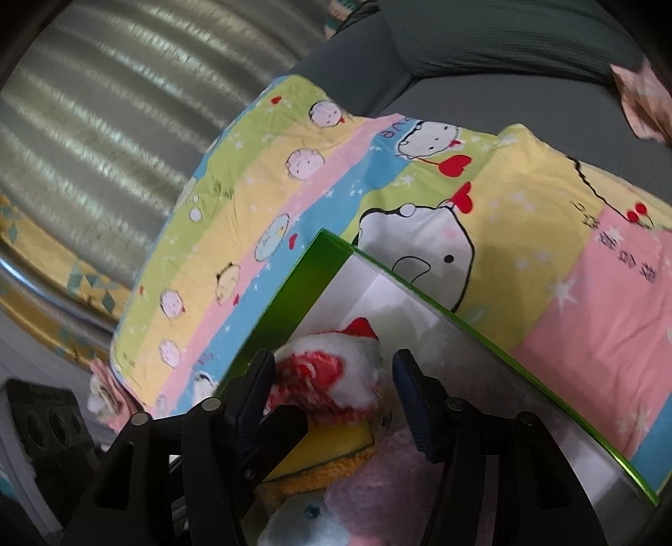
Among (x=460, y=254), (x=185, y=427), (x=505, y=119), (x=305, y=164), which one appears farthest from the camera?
(x=305, y=164)

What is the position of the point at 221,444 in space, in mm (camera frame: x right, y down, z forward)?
(-35, 49, 64)

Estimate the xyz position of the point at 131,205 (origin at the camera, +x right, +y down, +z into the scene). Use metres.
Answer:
(-0.758, -0.308, 0.716)

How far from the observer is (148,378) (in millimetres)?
590

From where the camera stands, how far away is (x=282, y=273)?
369 mm

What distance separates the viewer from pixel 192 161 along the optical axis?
0.769 meters

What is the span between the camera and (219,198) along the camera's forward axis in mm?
509

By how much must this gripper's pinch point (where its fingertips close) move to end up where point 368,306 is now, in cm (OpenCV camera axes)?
(2.8, -2.0, 8.6)

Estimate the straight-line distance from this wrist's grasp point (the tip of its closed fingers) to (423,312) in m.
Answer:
0.081

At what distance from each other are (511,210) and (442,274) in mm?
86

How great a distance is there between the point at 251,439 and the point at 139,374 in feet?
2.568

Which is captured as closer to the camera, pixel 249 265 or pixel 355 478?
pixel 355 478

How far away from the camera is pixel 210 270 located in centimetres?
54.6

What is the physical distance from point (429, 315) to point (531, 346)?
77 millimetres

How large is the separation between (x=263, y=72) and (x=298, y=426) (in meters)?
1.121

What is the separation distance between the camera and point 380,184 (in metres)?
0.308

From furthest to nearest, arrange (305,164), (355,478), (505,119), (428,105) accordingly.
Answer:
(305,164), (428,105), (505,119), (355,478)

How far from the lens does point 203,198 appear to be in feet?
1.673

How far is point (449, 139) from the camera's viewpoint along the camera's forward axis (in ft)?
0.894

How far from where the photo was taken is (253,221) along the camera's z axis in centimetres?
52.1

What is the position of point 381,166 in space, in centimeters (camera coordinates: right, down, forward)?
(6.5, -16.8, 32.8)

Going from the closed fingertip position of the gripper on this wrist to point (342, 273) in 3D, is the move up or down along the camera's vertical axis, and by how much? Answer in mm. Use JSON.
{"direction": "up", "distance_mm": 47}

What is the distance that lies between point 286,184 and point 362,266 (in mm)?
374

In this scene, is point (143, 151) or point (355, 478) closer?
point (355, 478)

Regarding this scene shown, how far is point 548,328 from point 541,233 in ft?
0.251

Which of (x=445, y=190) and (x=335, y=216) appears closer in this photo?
(x=445, y=190)

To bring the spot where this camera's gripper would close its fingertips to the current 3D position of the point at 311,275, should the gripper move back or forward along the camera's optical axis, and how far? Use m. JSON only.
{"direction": "forward", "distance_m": 0.065}
